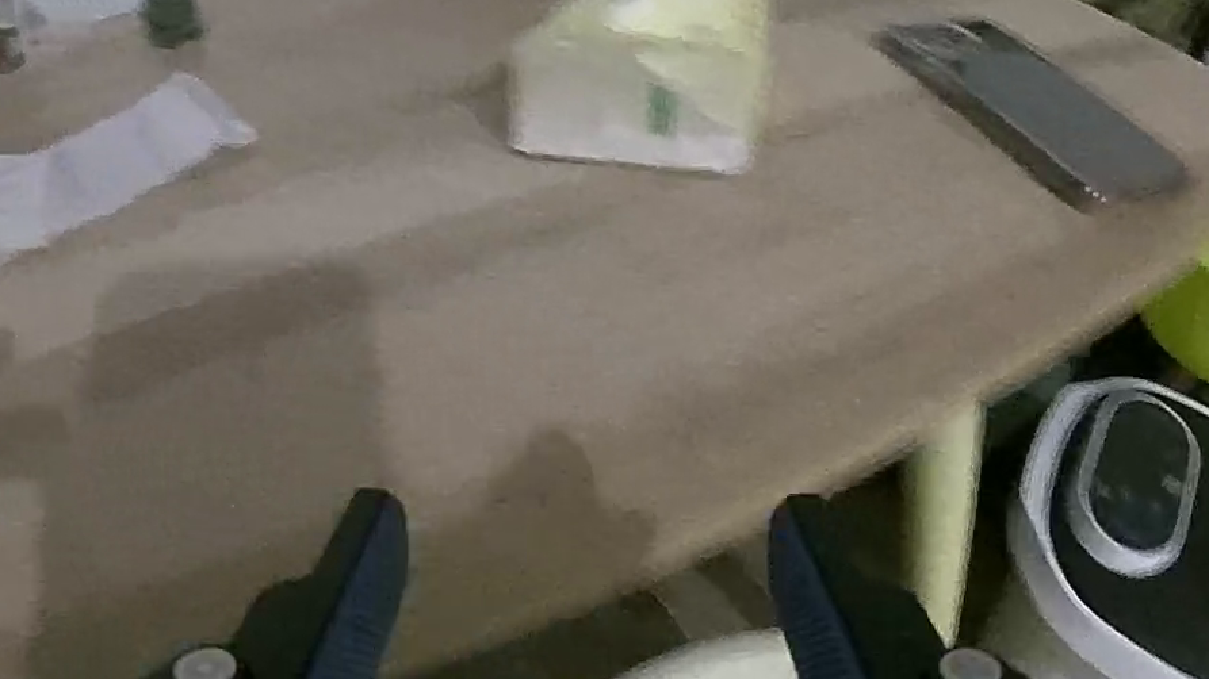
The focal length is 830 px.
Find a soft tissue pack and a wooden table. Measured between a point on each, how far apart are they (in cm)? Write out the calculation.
Soft tissue pack: at (651, 72), depth ~ 29.2 cm
Wooden table: at (570, 330), depth ~ 25.0 cm
Offset in the image plane ~ 9.5 cm
Depth offset = 29.2 - 25.0 = 4.2 cm
Straight-line distance = sqrt(offset in the image plane**2 + depth offset**2) = sqrt(9.5**2 + 4.2**2) = 10.4 cm
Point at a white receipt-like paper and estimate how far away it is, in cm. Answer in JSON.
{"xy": [80, 173], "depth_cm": 35.1}
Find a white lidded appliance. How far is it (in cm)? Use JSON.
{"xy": [1181, 533], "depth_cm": 55.2}
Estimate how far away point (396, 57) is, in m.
0.425
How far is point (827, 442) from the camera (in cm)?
20.9
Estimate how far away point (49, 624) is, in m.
0.169
